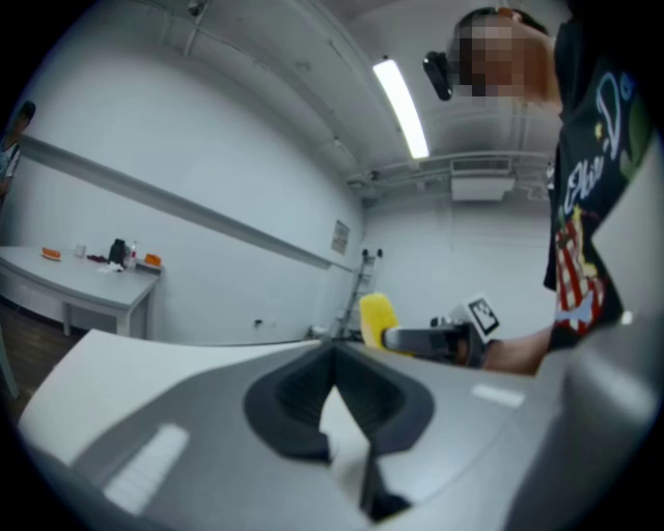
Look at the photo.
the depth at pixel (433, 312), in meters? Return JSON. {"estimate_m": 2.255}
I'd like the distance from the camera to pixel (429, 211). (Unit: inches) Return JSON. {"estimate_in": 104.2}
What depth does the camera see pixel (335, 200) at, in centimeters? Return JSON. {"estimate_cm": 264.1}
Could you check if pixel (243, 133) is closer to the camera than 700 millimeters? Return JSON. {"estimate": false}
